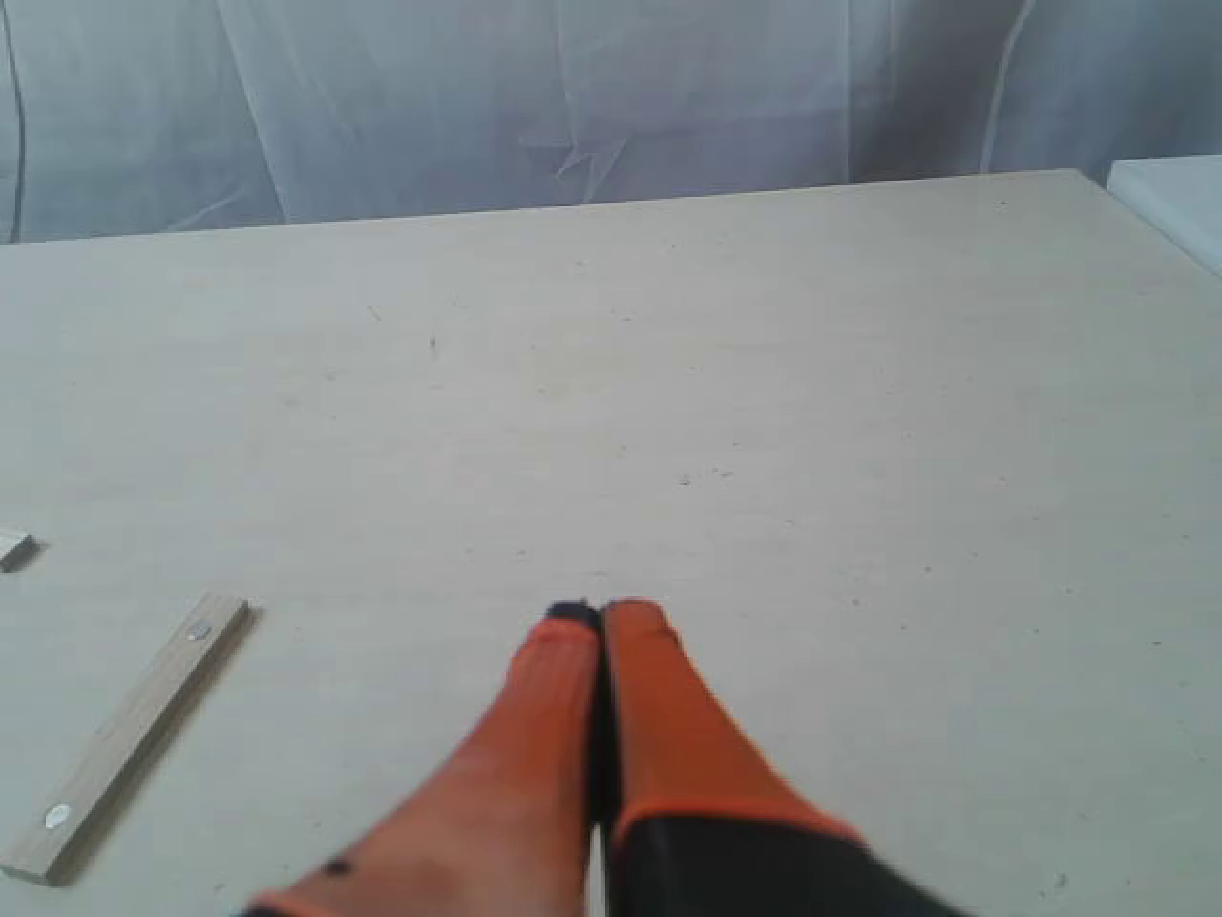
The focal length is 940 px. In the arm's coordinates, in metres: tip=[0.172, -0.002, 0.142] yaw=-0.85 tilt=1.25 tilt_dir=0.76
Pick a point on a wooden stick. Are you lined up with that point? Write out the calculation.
Wooden stick: pixel (41, 858)
Going straight down, the gripper lands: below the image
Offset right in the image ≈ -0.186 m
Offset up in the image ≈ 0.066 m
Image right, in the arm's axes = (cos(yaw), sin(yaw)) = (cos(-0.85), sin(-0.85)) = (0.660, -0.751)
Image up, in the arm's axes = (-sin(yaw), cos(yaw)) = (0.751, 0.660)
Move = offset right · image right + offset up · image up = -0.186 · (0.660, -0.751) + 0.066 · (0.751, 0.660) = (-0.073, 0.183) m
Target = tip + move = (0.172, -0.002) + (-0.073, 0.183) = (0.099, 0.181) m
Distance to move = √((-0.073)² + 0.183²) = 0.197 m
Lined up (within 0.02 m)? 0.197 ≥ 0.02, so no
